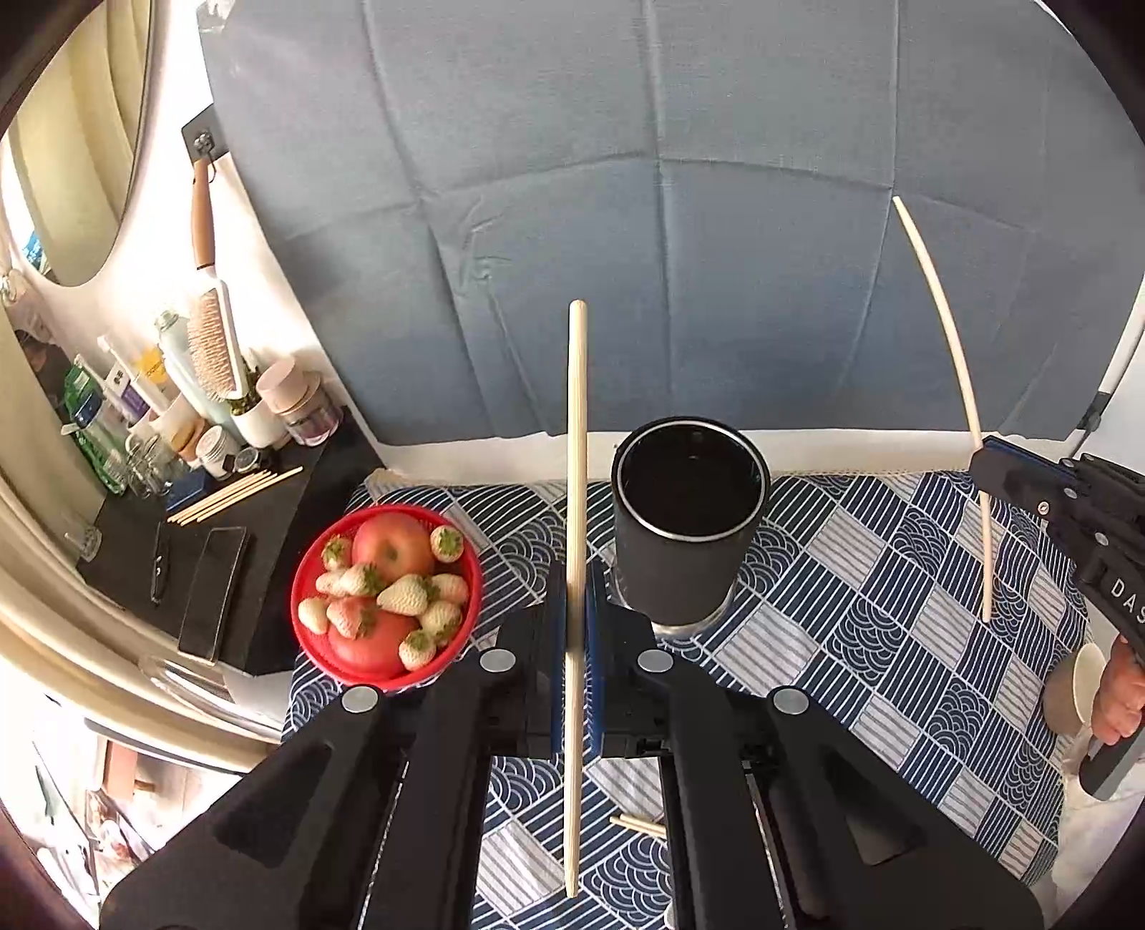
nearer of the patterned cloth and the pale wooden chopstick at (220, 495) - The patterned cloth.
width of the black cylindrical utensil holder in scene - 90 mm.
the black cylindrical utensil holder depth - 339 mm.
